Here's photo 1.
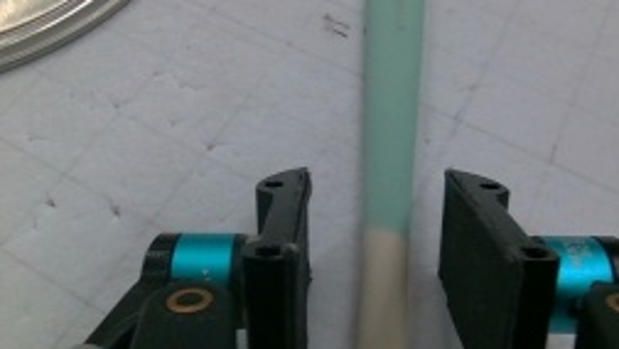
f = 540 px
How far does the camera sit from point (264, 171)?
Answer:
Approx. 12.3cm.
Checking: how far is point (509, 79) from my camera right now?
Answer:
Approx. 13.8cm.
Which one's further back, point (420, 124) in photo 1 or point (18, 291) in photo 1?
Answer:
Point (420, 124) in photo 1.
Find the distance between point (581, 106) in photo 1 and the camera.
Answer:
Approx. 13.4cm.
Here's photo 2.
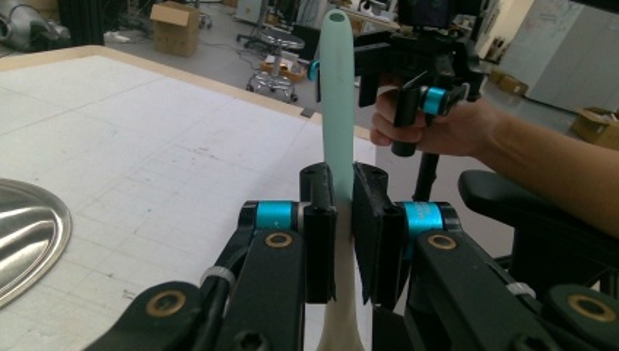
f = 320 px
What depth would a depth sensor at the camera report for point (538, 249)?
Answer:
Approx. 35.1cm.
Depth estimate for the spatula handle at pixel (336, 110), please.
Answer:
Approx. 11.2cm.
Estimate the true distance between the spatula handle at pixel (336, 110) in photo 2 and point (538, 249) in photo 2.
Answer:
Approx. 35.9cm.
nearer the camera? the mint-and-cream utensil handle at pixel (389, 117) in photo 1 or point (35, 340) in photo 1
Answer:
Point (35, 340) in photo 1.
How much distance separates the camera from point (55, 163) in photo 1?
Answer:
Approx. 12.3cm.
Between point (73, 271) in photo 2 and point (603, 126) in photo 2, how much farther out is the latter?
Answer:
Approx. 328.9cm.
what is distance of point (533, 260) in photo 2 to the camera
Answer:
Approx. 35.7cm.
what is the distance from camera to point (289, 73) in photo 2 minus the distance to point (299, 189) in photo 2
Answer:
Approx. 241.5cm.
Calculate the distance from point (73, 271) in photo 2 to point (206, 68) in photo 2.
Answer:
Approx. 270.0cm.
